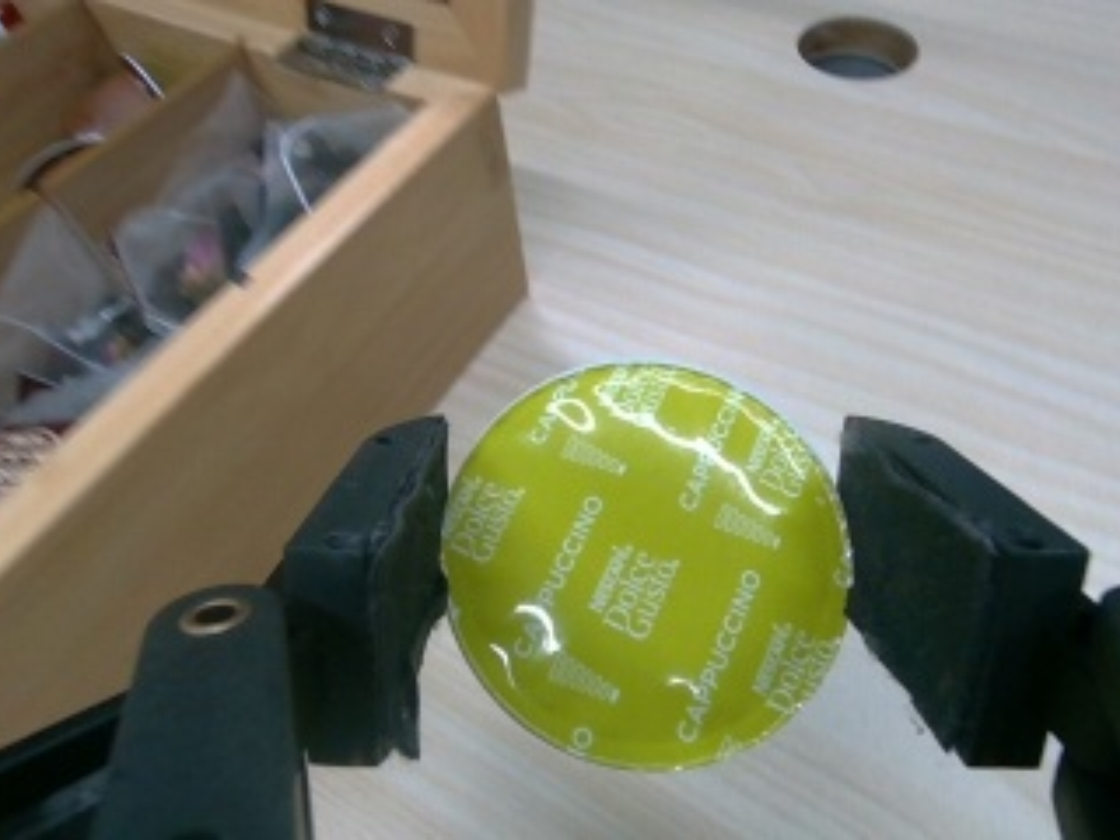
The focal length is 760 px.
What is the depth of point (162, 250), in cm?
17.6
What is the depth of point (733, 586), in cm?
8.0
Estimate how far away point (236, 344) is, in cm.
15.0
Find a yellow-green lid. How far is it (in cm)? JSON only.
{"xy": [645, 554], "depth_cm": 8.1}
